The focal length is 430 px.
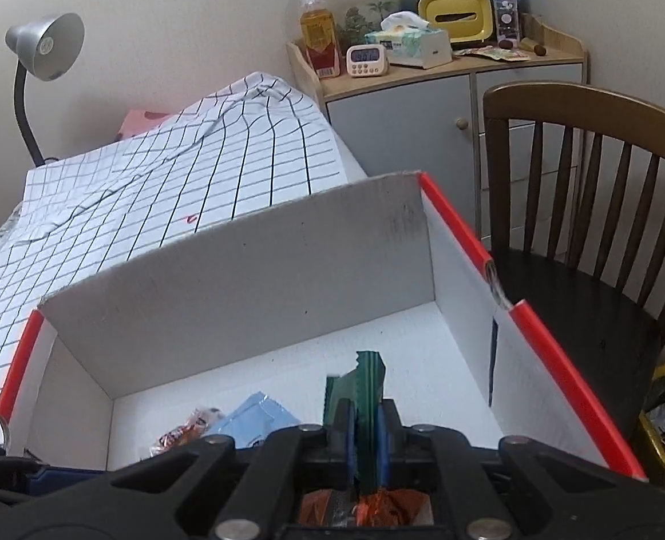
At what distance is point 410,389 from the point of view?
10.13 inches

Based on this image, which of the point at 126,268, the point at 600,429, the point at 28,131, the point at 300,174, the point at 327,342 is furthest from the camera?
the point at 28,131

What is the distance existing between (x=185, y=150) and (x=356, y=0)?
0.543 meters

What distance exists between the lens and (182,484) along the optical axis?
6.6cm

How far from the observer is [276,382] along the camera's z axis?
28.6 cm

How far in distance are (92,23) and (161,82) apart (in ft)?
0.836

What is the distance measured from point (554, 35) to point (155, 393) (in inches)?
40.82

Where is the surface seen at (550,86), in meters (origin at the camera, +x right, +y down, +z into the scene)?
(0.345, -0.309, 0.582)

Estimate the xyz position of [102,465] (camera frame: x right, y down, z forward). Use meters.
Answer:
(-0.171, 0.136, 0.253)

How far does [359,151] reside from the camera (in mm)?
780

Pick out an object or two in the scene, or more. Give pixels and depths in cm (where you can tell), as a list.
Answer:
- silver lamp (46,46): 57.0 cm
- brown wooden chair (604,217)
- grey cabinet (415,120): 77.0 cm

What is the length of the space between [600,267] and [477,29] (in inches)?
23.31

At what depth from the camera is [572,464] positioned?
0.069 m

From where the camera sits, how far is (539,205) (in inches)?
31.23

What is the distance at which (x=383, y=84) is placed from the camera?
721 millimetres

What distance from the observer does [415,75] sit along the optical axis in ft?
2.389

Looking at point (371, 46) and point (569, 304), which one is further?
point (371, 46)

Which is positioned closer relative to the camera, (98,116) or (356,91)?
(356,91)
